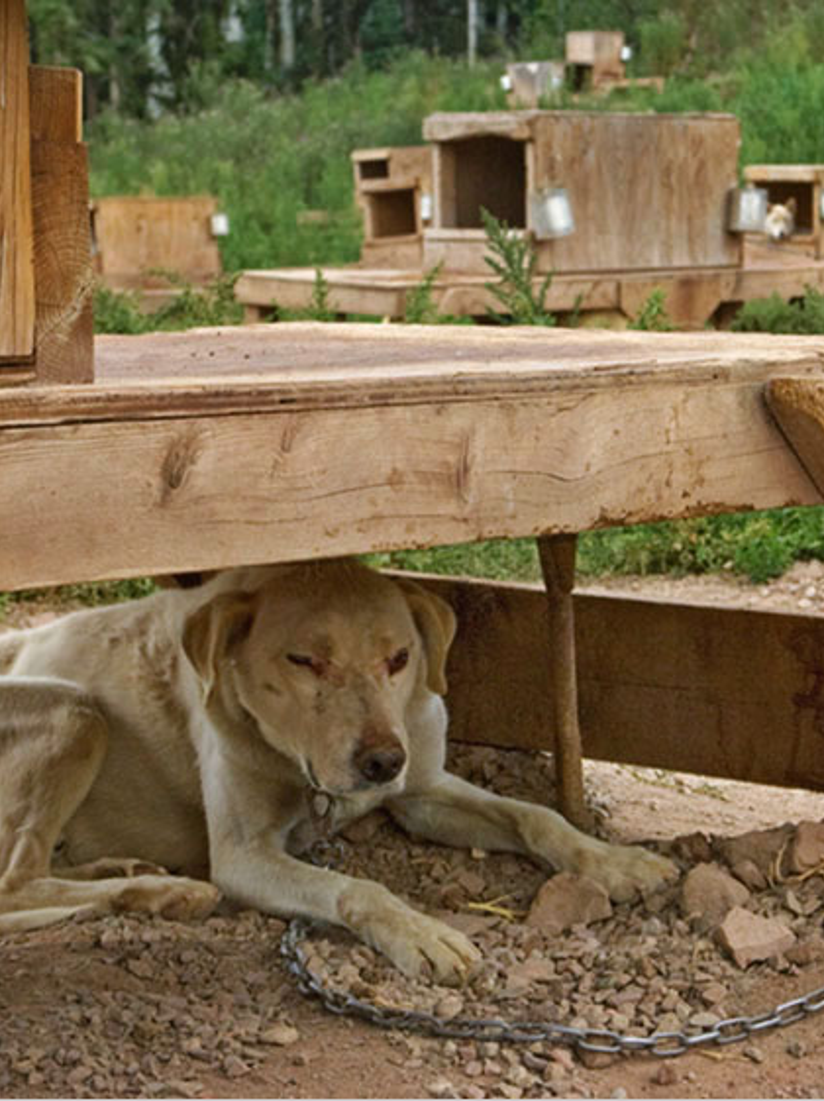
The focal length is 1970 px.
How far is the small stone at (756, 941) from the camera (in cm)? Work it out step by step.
Edges: (717, 936), (795, 936)
Physical size: about 15.1 cm
Apparent size = 795 - 717 = 78 px
Depth = focal length * physical size / apparent size = 1970 * 15.1 / 78 = 381.4 cm
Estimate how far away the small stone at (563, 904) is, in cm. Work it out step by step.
Edges: (525, 922), (609, 900)
Physical size: about 17.9 cm
Apparent size = sqrt((609 - 525)^2 + (922 - 900)^2) = 87 px
Depth = focal length * physical size / apparent size = 1970 * 17.9 / 87 = 405.3 cm
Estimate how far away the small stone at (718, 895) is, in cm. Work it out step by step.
Edges: (685, 917), (736, 878)
Physical size: about 13.0 cm
Apparent size = sqrt((736 - 685)^2 + (917 - 878)^2) = 64 px
Depth = focal length * physical size / apparent size = 1970 * 13.0 / 64 = 400.2 cm
